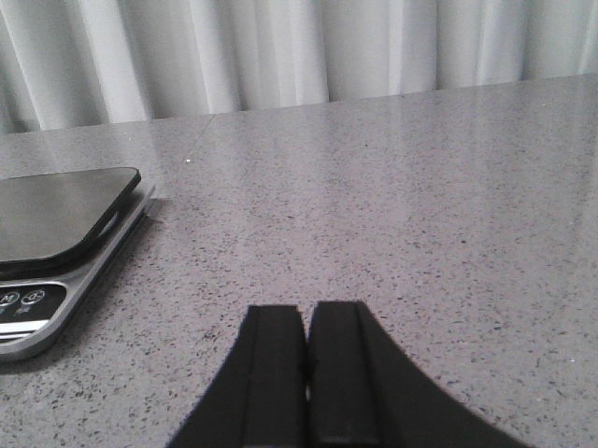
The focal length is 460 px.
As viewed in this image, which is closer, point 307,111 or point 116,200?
point 116,200

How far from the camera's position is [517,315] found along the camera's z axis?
0.235 metres

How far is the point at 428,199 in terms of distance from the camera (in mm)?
362

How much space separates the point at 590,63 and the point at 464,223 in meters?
0.504

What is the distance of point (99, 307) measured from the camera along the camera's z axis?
0.279 metres

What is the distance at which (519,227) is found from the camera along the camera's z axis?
12.18 inches

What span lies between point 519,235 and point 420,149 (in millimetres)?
179

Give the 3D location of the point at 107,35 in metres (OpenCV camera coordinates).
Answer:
(-0.260, -0.247, 0.642)

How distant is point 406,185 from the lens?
15.33 inches

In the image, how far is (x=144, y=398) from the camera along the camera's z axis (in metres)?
0.212

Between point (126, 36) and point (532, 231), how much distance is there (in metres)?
0.574

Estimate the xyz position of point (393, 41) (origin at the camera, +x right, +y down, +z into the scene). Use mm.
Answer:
(138, -242, 653)

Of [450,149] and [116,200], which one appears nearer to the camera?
[116,200]

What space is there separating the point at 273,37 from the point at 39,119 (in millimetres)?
372

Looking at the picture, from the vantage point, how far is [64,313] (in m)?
0.244

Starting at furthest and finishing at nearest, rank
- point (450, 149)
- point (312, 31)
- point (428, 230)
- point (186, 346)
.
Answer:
point (312, 31)
point (450, 149)
point (428, 230)
point (186, 346)

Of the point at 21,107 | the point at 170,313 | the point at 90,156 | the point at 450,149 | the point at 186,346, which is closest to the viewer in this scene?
the point at 186,346

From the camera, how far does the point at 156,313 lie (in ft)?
0.877

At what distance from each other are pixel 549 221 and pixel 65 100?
2.196 ft

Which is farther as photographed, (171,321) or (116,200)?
(116,200)

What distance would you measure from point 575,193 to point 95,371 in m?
0.340

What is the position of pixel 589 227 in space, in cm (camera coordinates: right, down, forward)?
(19.0, 0.9, 30.0)

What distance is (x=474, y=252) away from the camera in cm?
28.9
